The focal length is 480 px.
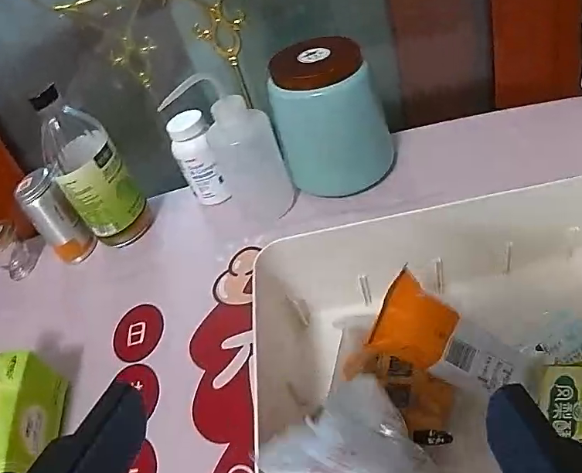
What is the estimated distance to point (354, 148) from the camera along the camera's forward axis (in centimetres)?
44.2

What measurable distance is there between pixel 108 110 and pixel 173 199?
13.6 cm

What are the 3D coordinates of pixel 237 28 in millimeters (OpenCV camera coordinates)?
(-58, -222, 472)

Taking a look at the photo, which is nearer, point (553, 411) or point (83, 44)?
point (553, 411)

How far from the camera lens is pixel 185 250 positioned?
489 millimetres

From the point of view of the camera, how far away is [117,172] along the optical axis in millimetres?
477

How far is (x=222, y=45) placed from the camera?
0.484 meters

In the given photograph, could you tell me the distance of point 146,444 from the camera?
1.127 ft

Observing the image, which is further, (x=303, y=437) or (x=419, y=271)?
(x=419, y=271)

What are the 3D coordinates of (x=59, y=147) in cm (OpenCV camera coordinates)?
(-23.4, -9.2, 43.6)

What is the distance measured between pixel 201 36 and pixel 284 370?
36.1 centimetres

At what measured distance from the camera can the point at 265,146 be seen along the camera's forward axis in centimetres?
44.2

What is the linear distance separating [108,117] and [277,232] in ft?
0.853

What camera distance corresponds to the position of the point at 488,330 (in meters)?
0.333

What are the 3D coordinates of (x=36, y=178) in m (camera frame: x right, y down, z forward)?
(-0.283, -0.068, 0.474)

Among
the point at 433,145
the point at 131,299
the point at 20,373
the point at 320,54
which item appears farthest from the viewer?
the point at 433,145

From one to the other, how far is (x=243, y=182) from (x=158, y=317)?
15.3 centimetres

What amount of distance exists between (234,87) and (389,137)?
0.183m

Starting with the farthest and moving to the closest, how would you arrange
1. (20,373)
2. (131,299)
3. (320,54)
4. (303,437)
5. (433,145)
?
(433,145) > (131,299) > (320,54) > (20,373) > (303,437)

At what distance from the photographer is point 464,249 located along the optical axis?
34.2cm

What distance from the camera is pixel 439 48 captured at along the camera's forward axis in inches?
20.27

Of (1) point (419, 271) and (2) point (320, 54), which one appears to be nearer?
(1) point (419, 271)

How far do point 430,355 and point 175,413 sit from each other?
0.701 ft
